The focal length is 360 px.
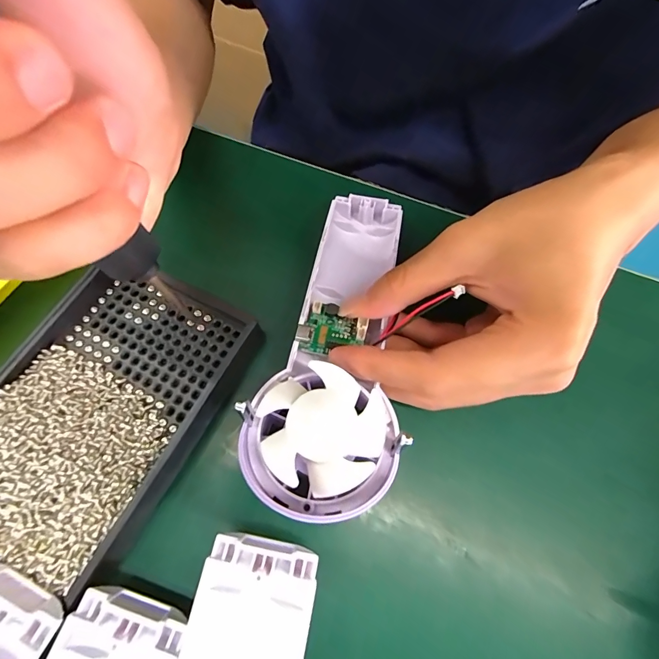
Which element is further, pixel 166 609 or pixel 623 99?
pixel 623 99

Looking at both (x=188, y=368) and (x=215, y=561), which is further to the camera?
(x=188, y=368)

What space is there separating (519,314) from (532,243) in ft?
0.098

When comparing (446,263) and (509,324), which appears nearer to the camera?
(509,324)

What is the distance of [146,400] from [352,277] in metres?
0.122

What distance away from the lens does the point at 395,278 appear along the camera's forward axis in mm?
165

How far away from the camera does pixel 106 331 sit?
18.4 centimetres

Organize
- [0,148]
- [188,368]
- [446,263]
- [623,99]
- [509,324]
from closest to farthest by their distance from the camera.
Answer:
1. [0,148]
2. [509,324]
3. [446,263]
4. [188,368]
5. [623,99]

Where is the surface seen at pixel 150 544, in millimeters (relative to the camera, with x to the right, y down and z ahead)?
(-83, 99, 168)

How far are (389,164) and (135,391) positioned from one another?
0.262 metres

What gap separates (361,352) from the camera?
0.156 metres

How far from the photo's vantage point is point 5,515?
0.475ft

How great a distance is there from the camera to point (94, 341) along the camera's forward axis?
18.2 cm

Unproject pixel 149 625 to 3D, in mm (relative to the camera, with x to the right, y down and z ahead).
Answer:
(-65, 107, 131)

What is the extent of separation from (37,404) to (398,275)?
0.565 feet

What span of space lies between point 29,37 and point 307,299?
0.127 metres

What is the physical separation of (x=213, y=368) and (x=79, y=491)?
0.073 m

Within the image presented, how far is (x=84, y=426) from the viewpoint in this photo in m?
0.161

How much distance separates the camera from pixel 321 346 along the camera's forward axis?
170 mm

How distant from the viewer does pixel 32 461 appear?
0.153 m

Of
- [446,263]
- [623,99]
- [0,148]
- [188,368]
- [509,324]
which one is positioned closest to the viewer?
[0,148]

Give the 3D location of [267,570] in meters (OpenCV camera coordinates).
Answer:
(-0.023, 0.091, 0.137)

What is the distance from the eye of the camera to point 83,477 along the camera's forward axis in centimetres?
15.3
